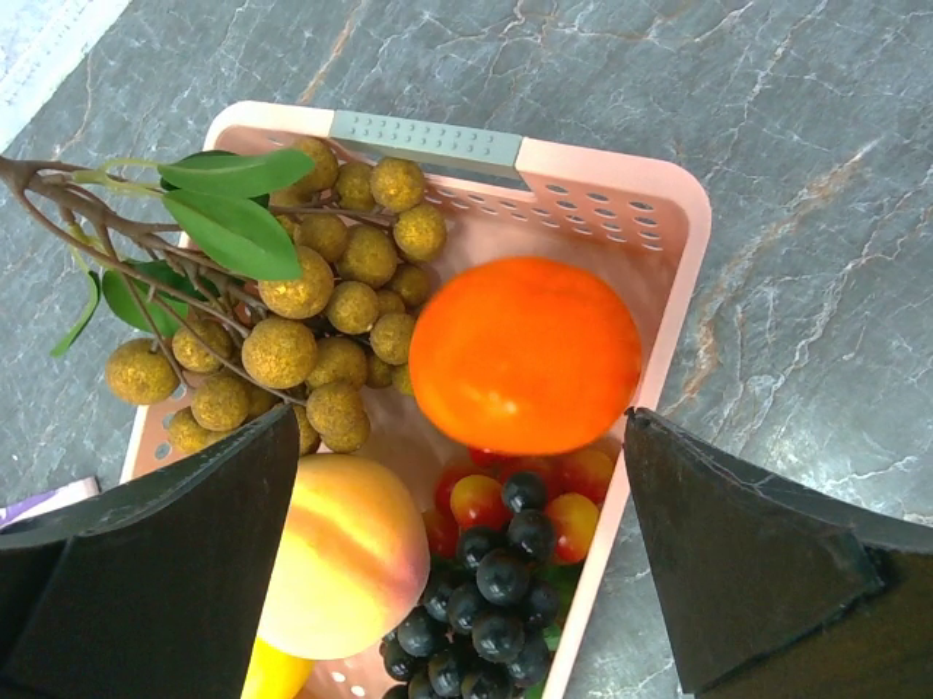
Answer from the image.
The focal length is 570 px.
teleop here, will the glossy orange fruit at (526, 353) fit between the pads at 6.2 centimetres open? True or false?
false
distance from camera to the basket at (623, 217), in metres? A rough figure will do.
That's 0.20 metres.
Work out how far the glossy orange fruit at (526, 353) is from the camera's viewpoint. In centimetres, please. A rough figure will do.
Roughly 19 centimetres.
